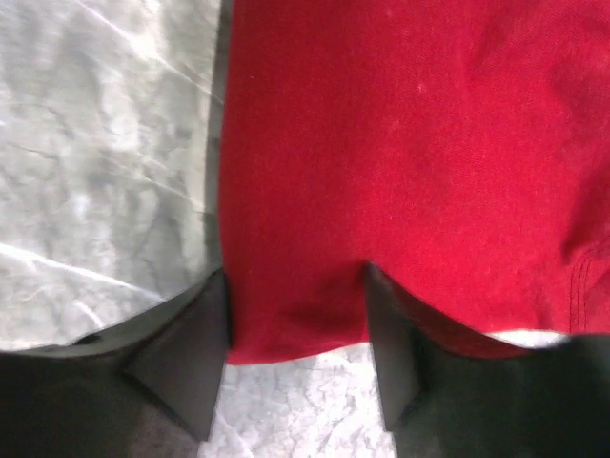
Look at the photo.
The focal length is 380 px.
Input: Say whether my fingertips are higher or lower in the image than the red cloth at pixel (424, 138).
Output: Lower
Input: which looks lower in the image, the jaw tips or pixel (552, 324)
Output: Pixel (552, 324)
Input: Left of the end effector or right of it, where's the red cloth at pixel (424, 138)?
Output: Right
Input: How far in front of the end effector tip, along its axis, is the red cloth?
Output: 0.038 m
